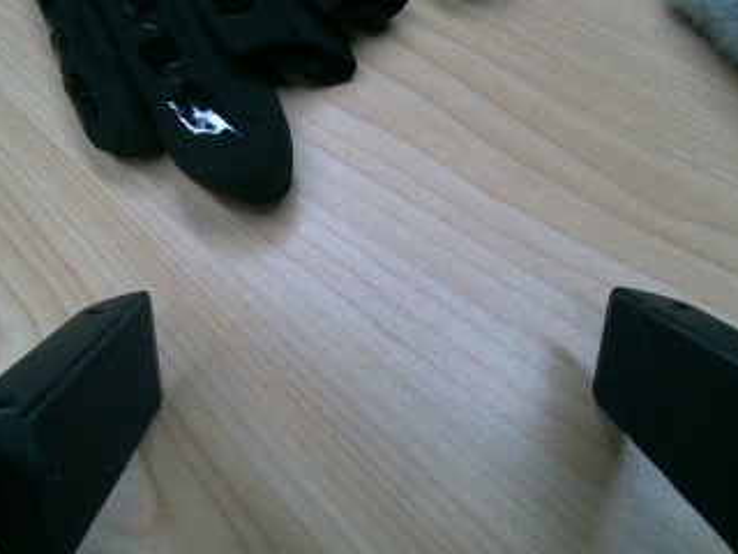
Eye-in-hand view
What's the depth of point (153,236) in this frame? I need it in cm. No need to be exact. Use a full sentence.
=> Point (153,236) sits 11 centimetres from the camera.
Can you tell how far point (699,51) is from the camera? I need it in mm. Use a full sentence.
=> The camera sees point (699,51) at a depth of 157 millimetres.
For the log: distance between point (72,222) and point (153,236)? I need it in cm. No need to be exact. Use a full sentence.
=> The distance separating point (72,222) and point (153,236) is roughly 2 centimetres.
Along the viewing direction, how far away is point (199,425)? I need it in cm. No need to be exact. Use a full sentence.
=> Along the camera's viewing axis, point (199,425) is 10 centimetres out.
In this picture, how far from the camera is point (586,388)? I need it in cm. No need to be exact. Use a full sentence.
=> Point (586,388) appears at a camera distance of 11 centimetres.
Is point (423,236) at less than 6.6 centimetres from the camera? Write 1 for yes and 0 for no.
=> 0
